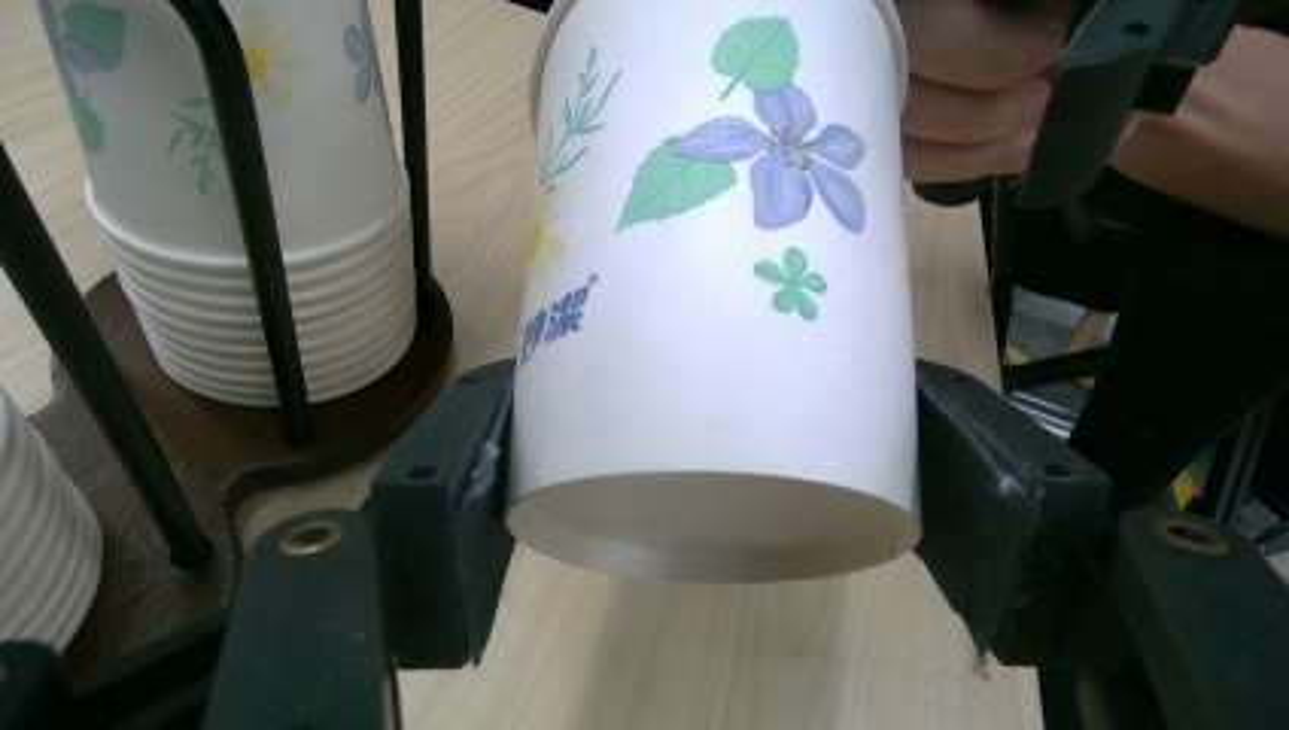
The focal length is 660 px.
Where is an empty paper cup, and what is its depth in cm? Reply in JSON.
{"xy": [715, 287], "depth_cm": 6.7}
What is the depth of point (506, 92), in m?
0.371
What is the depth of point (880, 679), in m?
0.179
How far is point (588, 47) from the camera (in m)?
0.085
